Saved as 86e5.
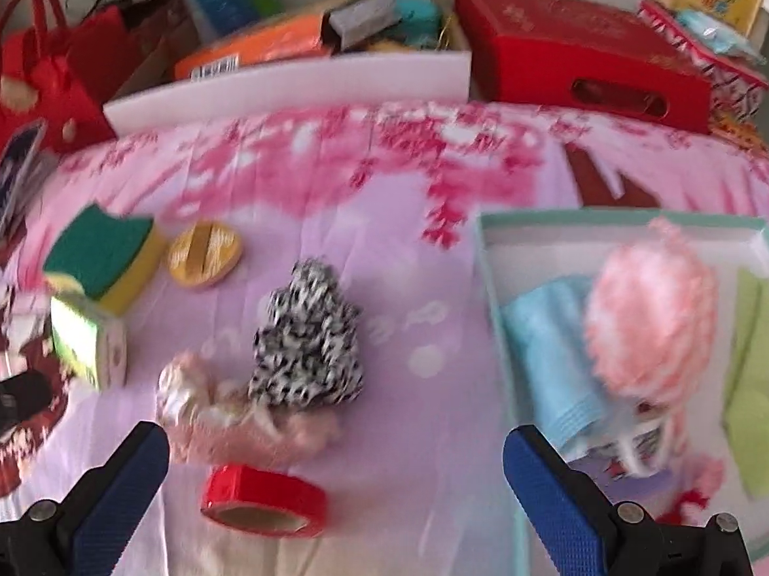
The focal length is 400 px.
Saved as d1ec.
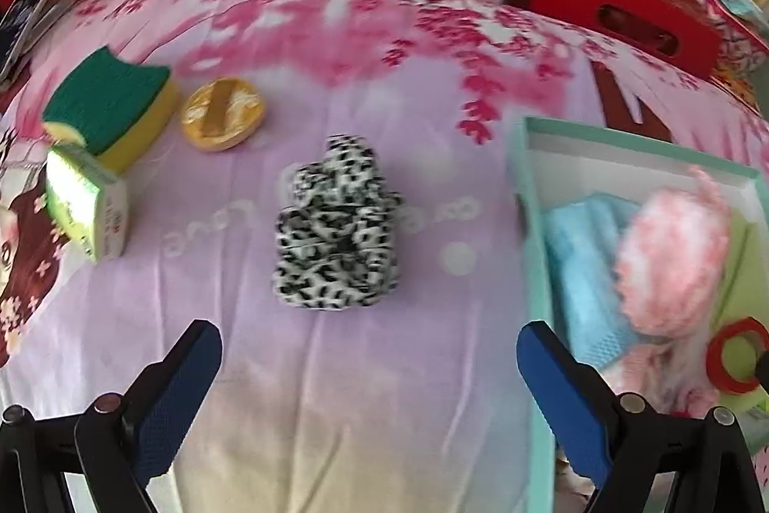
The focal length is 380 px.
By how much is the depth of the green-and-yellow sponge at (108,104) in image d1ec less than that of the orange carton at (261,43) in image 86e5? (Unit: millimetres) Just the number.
160
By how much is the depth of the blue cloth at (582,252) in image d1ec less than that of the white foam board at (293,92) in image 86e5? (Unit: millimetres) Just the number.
206
